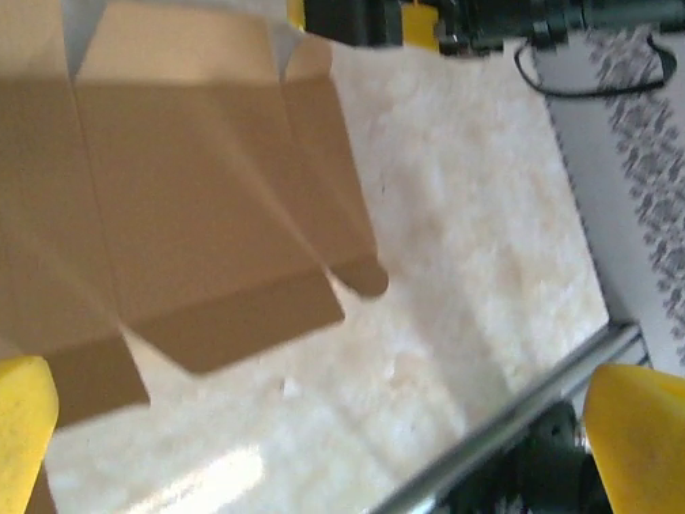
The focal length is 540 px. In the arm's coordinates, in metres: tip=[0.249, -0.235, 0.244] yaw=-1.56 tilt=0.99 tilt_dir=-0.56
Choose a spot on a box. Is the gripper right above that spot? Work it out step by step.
Box: pixel (166, 193)
Where the gripper would land: (22, 373)
Gap right in the picture ≈ 0.062 m
Gap up in the picture ≈ 0.105 m
Picture right, in the arm's axes = (cos(yaw), sin(yaw)) = (cos(-1.56), sin(-1.56)) = (0.011, -1.000)
Picture up, in the arm's axes = (-sin(yaw), cos(yaw)) = (1.000, 0.011)
Move = gap right × picture right + gap up × picture up = 0.062 × (0.011, -1.000) + 0.105 × (1.000, 0.011) = (0.106, -0.061) m
Goal = tip + move = (0.249, -0.235) + (0.106, -0.061) = (0.355, -0.296) m
Length of the move = √(0.106² + (-0.061)²) = 0.122 m
Lined up (within 0.02 m)? 0.122 ≥ 0.02, so no
